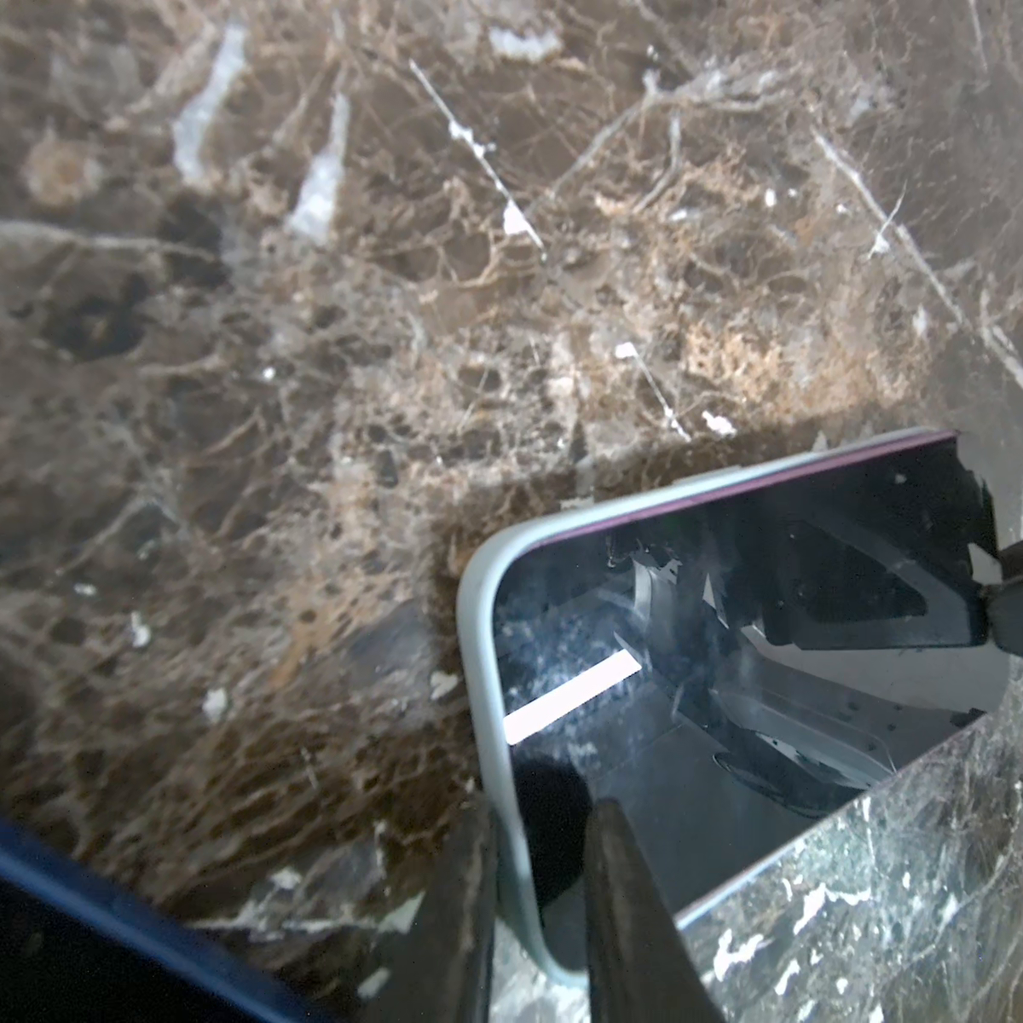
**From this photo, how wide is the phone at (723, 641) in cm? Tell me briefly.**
That'd be about 7.4 cm.

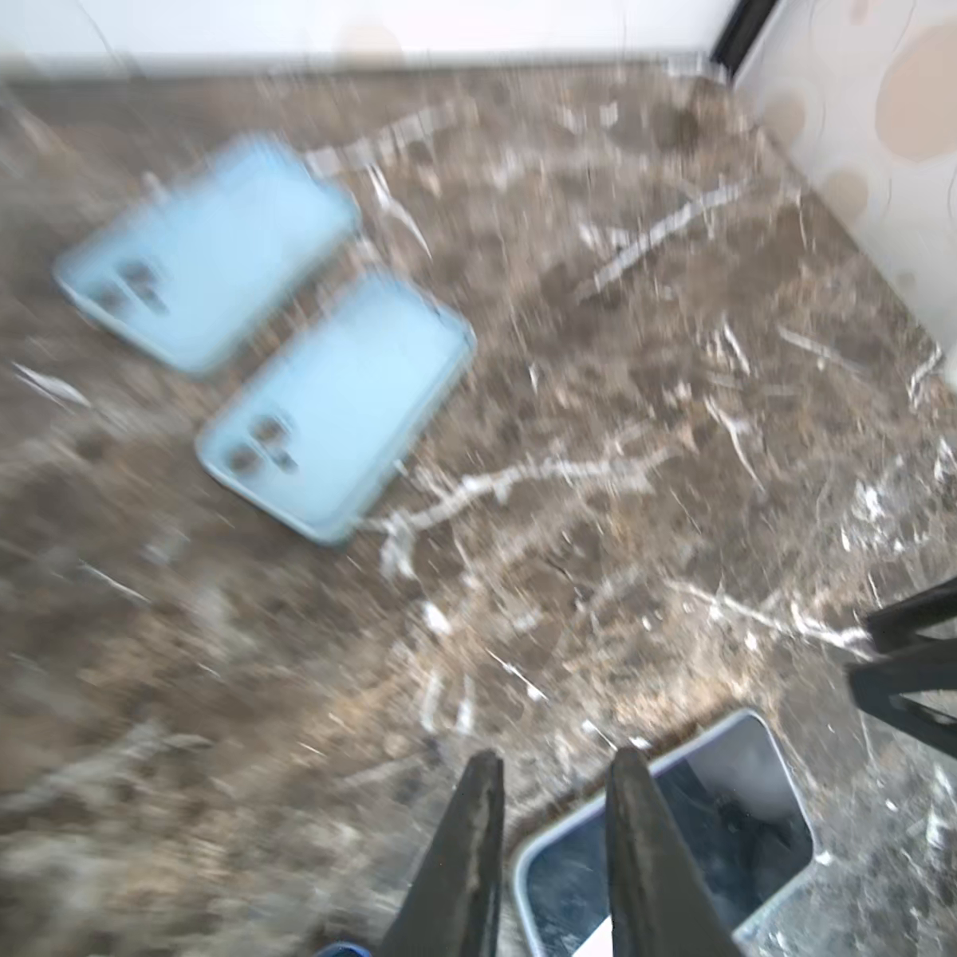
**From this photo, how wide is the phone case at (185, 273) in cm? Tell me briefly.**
That'd be about 8.6 cm.

